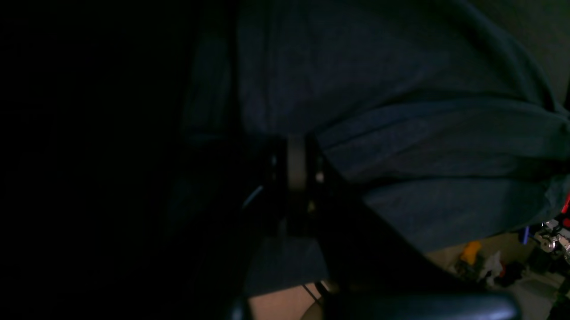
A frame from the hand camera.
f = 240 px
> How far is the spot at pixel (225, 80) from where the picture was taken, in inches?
4.5 inches
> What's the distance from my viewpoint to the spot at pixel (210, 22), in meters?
0.104 meters
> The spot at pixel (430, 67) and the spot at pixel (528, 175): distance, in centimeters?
26.8 centimeters
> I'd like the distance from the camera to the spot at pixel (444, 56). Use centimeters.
17.9 centimeters
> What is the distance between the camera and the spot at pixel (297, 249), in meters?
0.178 meters
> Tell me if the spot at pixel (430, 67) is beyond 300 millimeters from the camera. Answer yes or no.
no
